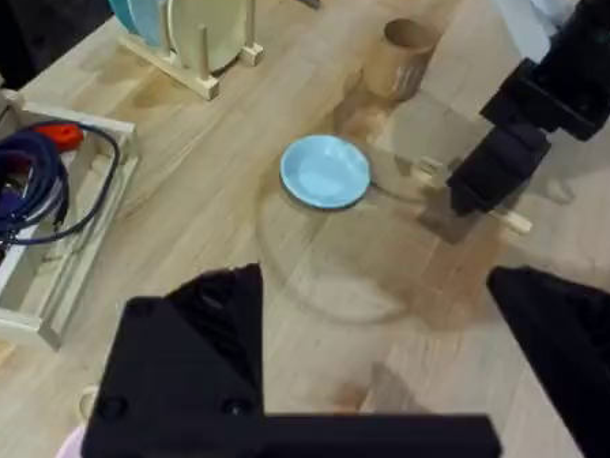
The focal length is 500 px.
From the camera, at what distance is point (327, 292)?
38.8 centimetres

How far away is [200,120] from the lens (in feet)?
1.52

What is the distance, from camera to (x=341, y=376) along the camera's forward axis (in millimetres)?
354

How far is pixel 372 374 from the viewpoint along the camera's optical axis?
35.8 cm

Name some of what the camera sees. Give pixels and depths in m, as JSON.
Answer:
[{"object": "light-blue plate", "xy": [327, 173], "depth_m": 0.445}, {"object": "tan ribbed cup", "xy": [400, 55], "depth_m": 0.466}]

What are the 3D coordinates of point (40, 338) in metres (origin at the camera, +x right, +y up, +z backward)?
(-0.174, -0.072, -0.311)

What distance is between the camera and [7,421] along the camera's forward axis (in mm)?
305

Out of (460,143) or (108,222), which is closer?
(108,222)

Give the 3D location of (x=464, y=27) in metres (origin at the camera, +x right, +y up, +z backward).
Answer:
(0.182, 0.229, -0.590)

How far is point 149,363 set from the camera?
0.12 metres

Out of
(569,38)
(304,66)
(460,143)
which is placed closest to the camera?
(569,38)

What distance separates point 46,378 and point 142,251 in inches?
4.48

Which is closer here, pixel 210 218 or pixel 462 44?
pixel 210 218

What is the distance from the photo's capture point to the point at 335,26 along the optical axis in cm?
56.4

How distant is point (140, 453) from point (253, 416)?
2.4cm

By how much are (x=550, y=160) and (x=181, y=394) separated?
1.564ft

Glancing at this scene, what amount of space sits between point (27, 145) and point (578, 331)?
1.198 ft

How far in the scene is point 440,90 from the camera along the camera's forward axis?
1.734 feet
